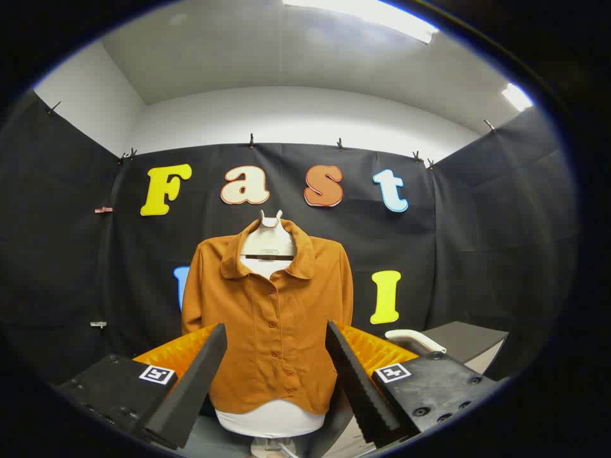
### Is point x=139, y=284 more in the foreground than the rust-orange button-up shirt seen at x=270, y=317? (Y/N)
N

### Need the farther of point x=249, y=194 and point x=307, y=280 from the camera. Answer in a sentence.
Comparing point x=249, y=194 with point x=307, y=280, the object at greater depth is point x=249, y=194.

### Measured from the camera, is point x=334, y=207 farther than point x=284, y=377? (Y/N)
Y

### what is distance of point x=105, y=188 to the camera
[cm] Answer in a sentence.
The distance from the camera to point x=105, y=188 is 75.7 centimetres.

